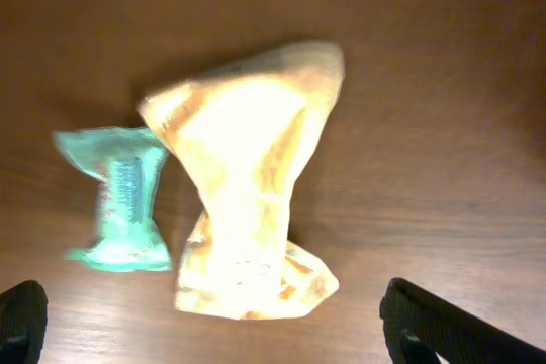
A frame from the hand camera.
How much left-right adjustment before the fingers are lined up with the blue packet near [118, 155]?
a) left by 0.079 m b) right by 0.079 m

a) left by 0.079 m

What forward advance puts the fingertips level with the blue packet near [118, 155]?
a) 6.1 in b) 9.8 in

a) 6.1 in

